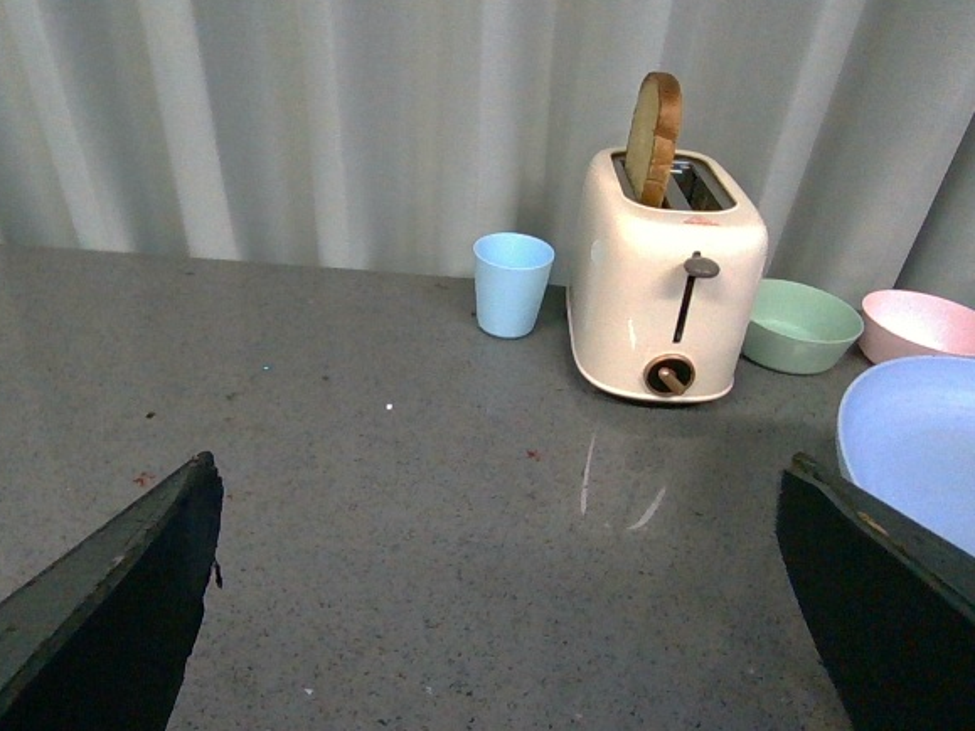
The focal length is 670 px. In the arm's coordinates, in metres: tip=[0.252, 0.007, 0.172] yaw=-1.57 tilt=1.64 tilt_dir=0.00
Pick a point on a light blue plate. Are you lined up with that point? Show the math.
Light blue plate: pixel (905, 423)
Going straight down, the gripper lands: below the picture
Gap right in the picture ~ 0.296 m
Gap up in the picture ~ 0.271 m
Picture right, in the arm's axes = (cos(yaw), sin(yaw)) = (cos(-1.57), sin(-1.57)) = (0.001, -1.000)
Picture up, in the arm's axes = (-sin(yaw), cos(yaw)) = (1.000, 0.001)
Move = gap right * picture right + gap up * picture up = 0.296 * (0.001, -1.000) + 0.271 * (1.000, 0.001) = (0.271, -0.296) m
Goal = tip + move = (0.252, 0.007) + (0.271, -0.296) = (0.523, -0.289) m
Length of the move = sqrt(0.271**2 + (-0.296)**2) = 0.401 m
Lined up (within 0.02 m)? 0.401 >= 0.02, so no
